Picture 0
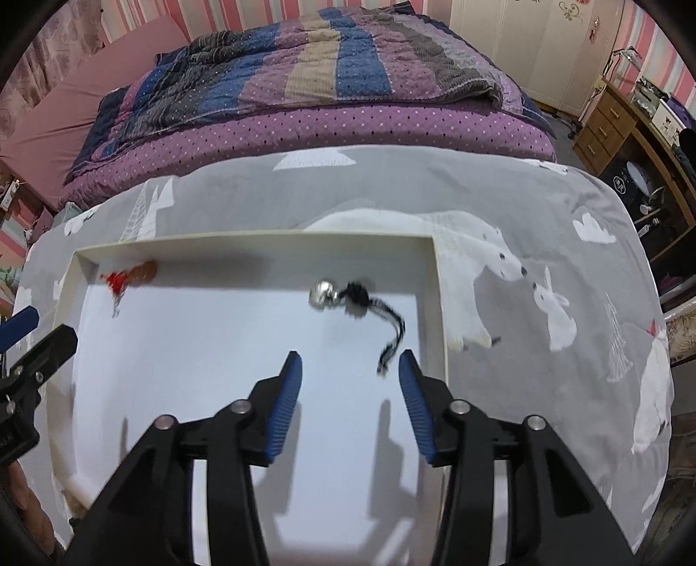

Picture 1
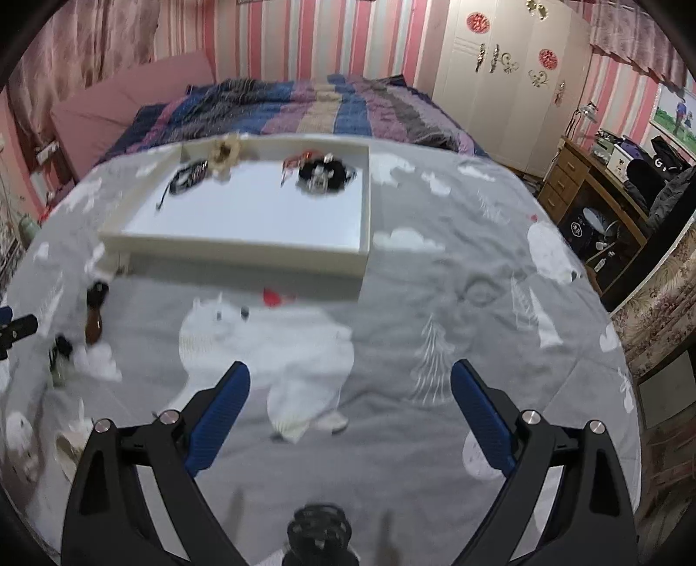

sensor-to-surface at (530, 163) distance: 2142 mm
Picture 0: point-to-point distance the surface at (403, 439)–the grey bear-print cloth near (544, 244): 187 mm
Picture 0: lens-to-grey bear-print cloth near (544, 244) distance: 178 mm
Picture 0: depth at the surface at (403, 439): 138 mm
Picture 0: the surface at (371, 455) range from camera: 135 mm
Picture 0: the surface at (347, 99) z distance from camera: 646 mm
